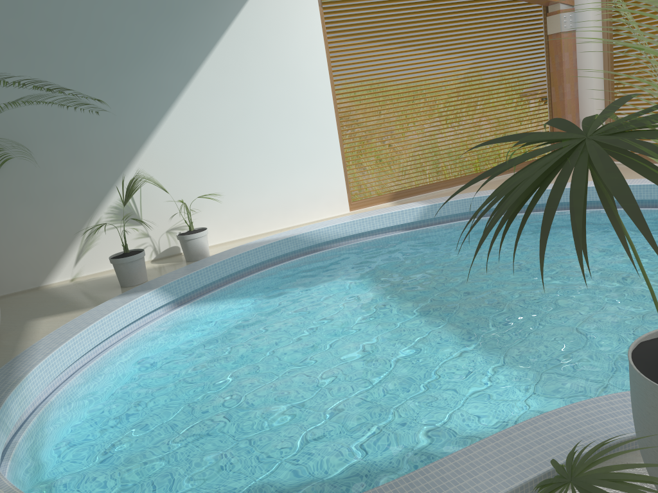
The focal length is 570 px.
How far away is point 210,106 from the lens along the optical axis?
25.3ft

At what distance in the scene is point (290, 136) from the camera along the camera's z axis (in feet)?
26.9

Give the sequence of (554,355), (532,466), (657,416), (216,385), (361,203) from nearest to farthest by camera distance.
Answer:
(657,416) → (532,466) → (554,355) → (216,385) → (361,203)

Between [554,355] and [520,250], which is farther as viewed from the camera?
[520,250]

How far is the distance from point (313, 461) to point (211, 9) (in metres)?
6.22

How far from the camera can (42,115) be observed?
23.0ft

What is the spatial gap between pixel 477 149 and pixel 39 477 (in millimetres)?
13615

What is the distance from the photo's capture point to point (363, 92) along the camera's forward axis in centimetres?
1579

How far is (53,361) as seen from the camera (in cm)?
481

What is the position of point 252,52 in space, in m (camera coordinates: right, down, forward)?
(-1.04, -2.65, 7.81)

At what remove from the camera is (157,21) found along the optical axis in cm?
730

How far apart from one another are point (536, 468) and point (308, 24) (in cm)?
698

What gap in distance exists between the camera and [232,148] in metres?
7.94

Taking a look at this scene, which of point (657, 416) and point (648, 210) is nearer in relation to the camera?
point (657, 416)

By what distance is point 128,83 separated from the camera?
287 inches

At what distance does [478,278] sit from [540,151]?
4948 millimetres

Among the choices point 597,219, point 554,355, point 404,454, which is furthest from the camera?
point 597,219

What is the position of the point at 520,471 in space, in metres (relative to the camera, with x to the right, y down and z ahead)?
(0.84, 0.99, 2.50)

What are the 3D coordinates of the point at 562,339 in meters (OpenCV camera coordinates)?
(1.78, 0.71, 4.34)

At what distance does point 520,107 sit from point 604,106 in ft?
17.5

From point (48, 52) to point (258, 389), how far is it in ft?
17.0

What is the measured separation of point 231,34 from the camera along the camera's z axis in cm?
766

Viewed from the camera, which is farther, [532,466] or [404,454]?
[404,454]
